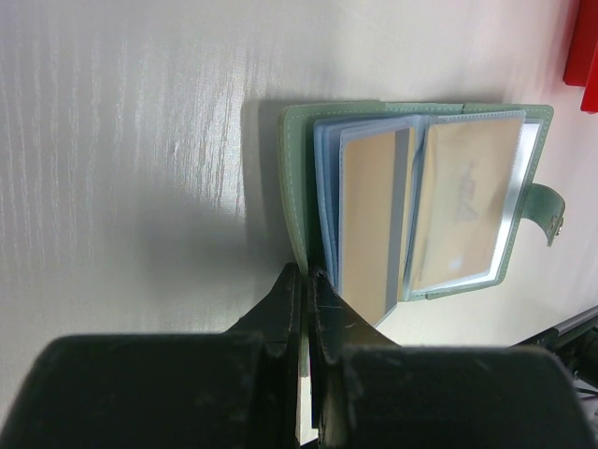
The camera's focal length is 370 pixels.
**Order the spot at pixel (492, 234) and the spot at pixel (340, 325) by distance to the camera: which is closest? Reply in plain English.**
The nearer to the camera, of the spot at pixel (492, 234) and the spot at pixel (340, 325), is the spot at pixel (340, 325).

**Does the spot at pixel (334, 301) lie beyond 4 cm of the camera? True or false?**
true

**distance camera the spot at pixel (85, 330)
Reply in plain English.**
The spot at pixel (85, 330) lies at roughly 11.3 cm from the camera.

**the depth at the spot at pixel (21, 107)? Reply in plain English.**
The spot at pixel (21, 107) is at a depth of 8.6 cm.

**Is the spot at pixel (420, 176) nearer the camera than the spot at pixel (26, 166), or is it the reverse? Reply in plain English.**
In the depth comparison of the spot at pixel (420, 176) and the spot at pixel (26, 166), the closer one is the spot at pixel (26, 166).

